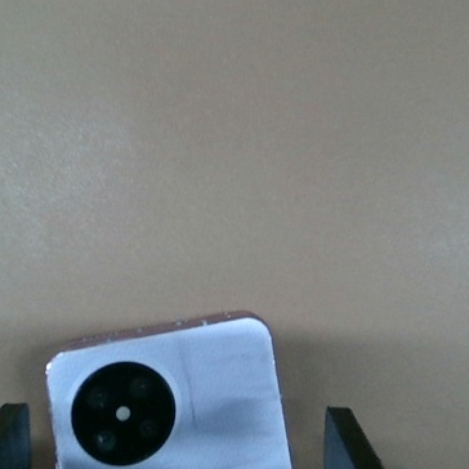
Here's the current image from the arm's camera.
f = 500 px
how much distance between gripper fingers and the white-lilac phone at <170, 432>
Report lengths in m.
Distance is 0.024 m.
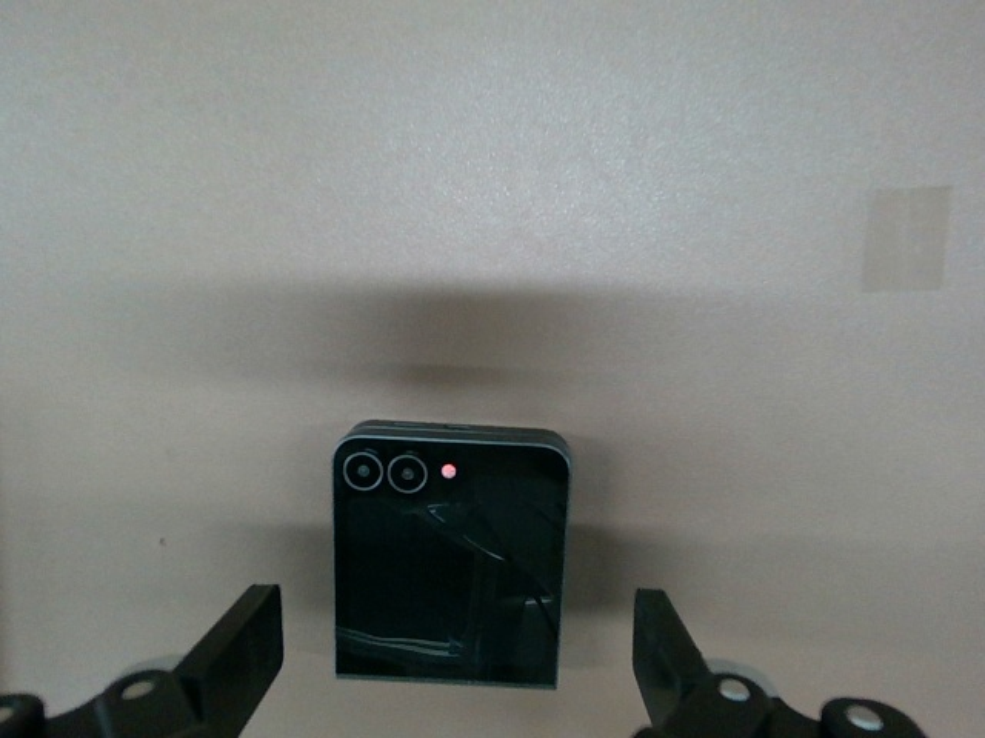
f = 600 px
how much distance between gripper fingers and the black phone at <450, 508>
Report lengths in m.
Distance is 0.026 m.
